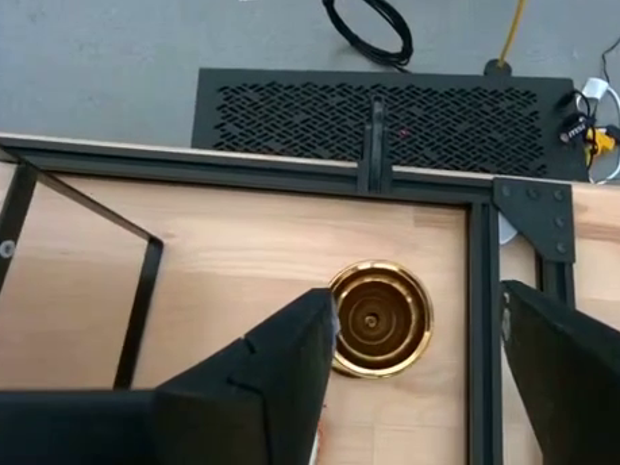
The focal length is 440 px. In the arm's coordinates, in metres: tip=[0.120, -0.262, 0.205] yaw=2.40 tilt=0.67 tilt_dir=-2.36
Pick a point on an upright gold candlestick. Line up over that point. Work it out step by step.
Upright gold candlestick: pixel (378, 319)
Spot straight below the gripper: (378, 344)
Gap right in the picture ≈ 0.001 m
Gap up in the picture ≈ 0.017 m
Picture right, in the arm's axes = (cos(yaw), sin(yaw)) = (cos(2.40), sin(2.40)) = (-0.737, 0.675)
Picture up, in the arm's axes = (-sin(yaw), cos(yaw)) = (-0.675, -0.737)
Move = gap right × picture right + gap up × picture up = 0.001 × (-0.737, 0.675) + 0.017 × (-0.675, -0.737) = (-0.012, -0.012) m
Goal = tip + move = (0.120, -0.262) + (-0.012, -0.012) = (0.108, -0.274) m
Length of the move = √((-0.012)² + (-0.012)²) = 0.017 m
Already lined up (within 0.02 m)? 0.017 < 0.02, so yes
